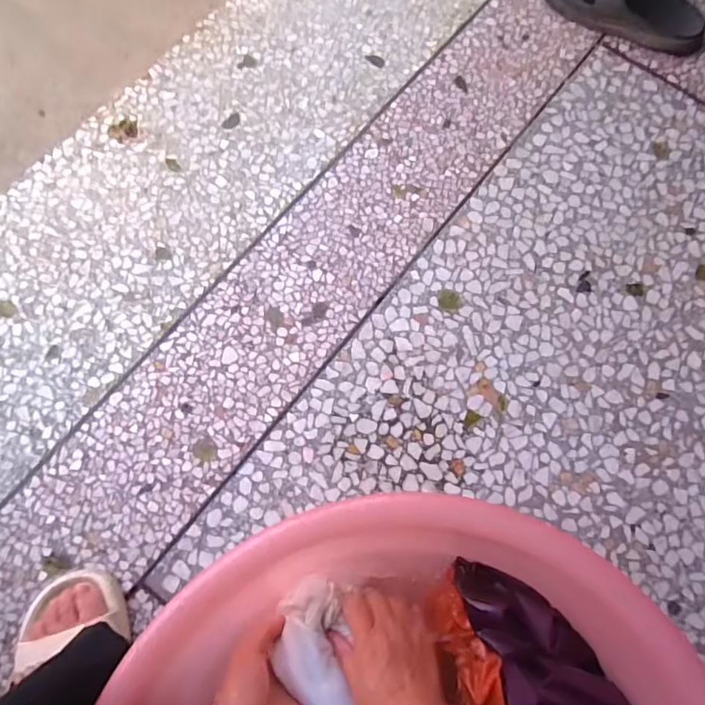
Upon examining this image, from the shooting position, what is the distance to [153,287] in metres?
0.655

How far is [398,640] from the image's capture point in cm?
45.7

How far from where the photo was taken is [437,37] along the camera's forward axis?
0.777m

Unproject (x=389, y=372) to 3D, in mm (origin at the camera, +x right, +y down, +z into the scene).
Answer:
(46, 26, 612)

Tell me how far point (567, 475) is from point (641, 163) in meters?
0.465

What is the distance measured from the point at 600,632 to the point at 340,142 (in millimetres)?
662

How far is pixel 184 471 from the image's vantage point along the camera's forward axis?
0.584 metres

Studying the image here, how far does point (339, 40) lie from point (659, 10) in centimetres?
48.2

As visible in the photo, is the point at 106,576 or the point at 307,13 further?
the point at 307,13

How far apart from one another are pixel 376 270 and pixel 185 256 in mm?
249

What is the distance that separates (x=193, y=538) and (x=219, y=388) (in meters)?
0.171

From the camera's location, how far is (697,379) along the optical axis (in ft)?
1.969

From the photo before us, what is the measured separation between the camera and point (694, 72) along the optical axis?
29.41 inches

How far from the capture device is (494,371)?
0.610m

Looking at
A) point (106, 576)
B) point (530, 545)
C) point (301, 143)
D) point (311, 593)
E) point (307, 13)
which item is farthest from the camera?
point (307, 13)

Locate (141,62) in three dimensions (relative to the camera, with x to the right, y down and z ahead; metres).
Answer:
(-0.324, -0.448, 0.805)

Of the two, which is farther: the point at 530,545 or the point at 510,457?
the point at 510,457

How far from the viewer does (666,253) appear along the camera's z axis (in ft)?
2.147

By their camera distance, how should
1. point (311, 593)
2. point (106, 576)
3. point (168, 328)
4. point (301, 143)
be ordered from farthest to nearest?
point (301, 143)
point (168, 328)
point (106, 576)
point (311, 593)

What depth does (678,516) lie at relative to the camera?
0.551 metres

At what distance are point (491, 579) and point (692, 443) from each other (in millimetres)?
306

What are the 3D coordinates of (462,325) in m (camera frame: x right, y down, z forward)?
(0.142, -0.034, 0.629)
